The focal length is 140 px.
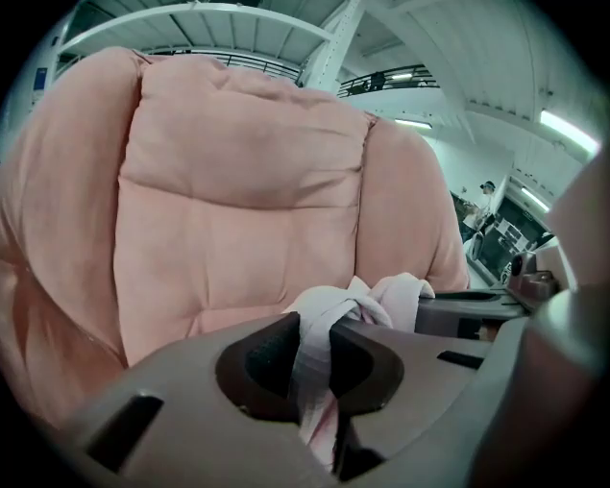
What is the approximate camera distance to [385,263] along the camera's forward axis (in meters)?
0.192

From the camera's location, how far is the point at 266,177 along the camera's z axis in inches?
5.91

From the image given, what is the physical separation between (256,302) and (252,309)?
0.037 ft

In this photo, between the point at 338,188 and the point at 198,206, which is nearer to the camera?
the point at 198,206

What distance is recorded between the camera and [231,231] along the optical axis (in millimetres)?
156

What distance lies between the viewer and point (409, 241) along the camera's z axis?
0.177 m

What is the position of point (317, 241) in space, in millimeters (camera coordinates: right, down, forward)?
(16, -3, 189)

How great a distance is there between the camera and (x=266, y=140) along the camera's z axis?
0.431 feet

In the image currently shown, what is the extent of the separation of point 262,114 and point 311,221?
0.459 feet

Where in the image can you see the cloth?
[315,349]

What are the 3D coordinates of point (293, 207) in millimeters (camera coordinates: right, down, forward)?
(-15, -48, 188)

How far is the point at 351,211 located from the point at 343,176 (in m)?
0.054

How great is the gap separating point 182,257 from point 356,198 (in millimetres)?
245

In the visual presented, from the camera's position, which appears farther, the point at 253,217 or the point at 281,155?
the point at 253,217

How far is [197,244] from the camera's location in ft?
0.450

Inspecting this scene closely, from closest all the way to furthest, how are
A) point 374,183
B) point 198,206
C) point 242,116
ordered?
point 242,116
point 198,206
point 374,183

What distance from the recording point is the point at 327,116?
0.151 m

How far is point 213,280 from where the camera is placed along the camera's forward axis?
146mm
